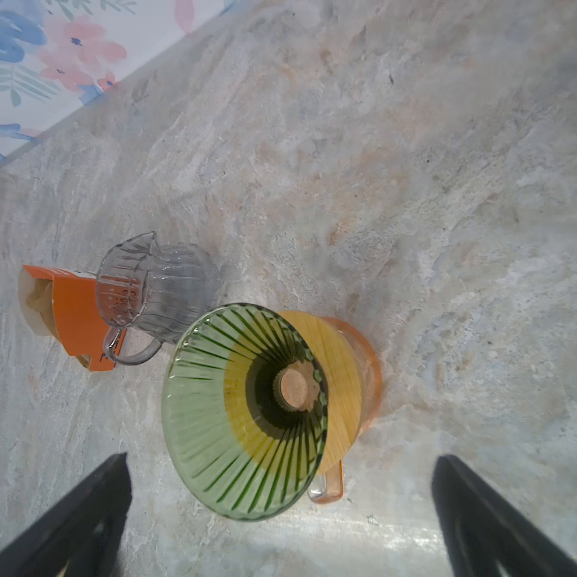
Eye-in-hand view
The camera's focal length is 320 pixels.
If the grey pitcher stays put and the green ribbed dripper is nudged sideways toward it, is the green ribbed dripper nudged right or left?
Left
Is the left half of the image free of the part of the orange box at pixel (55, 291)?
No
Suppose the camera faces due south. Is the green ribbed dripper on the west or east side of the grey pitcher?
West
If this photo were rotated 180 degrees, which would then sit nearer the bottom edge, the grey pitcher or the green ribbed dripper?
The grey pitcher
